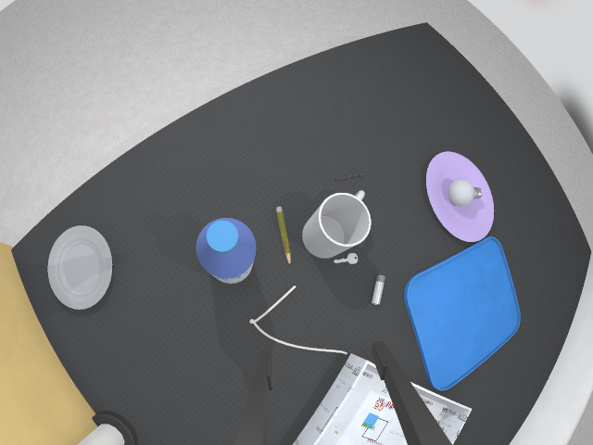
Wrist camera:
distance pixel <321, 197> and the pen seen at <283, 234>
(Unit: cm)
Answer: My estimate is 9.8 cm.
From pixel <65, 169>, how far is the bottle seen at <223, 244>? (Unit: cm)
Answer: About 147.2 cm apart.
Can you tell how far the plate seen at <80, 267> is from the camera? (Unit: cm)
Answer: About 37.6 cm from the camera.
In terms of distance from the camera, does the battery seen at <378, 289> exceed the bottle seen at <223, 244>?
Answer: yes
